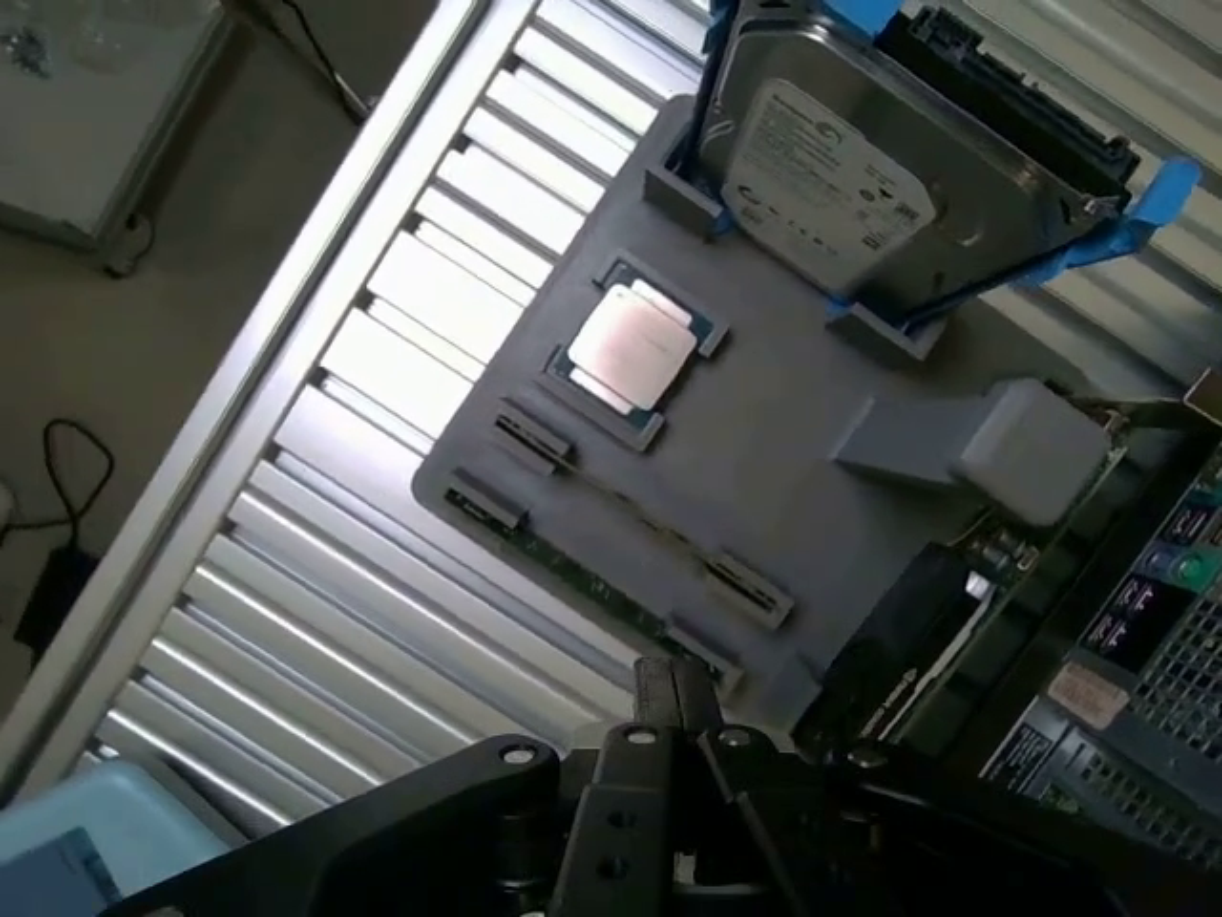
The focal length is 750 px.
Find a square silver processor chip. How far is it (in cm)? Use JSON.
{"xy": [634, 342], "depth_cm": 30.5}
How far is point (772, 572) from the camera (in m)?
0.322
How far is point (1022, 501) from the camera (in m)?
0.183
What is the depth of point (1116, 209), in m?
0.167
